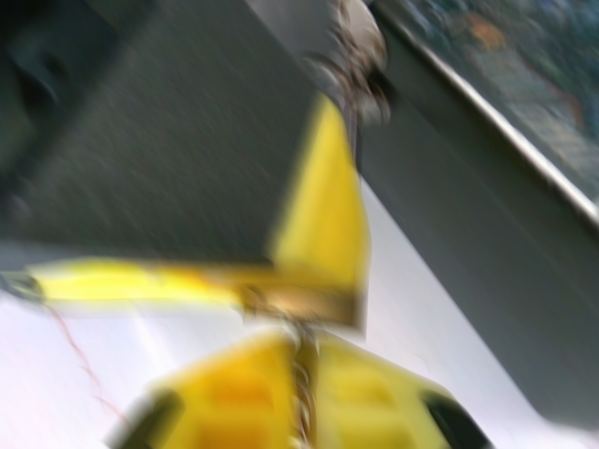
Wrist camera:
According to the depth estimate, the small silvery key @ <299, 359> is 80 millimeters from the camera.
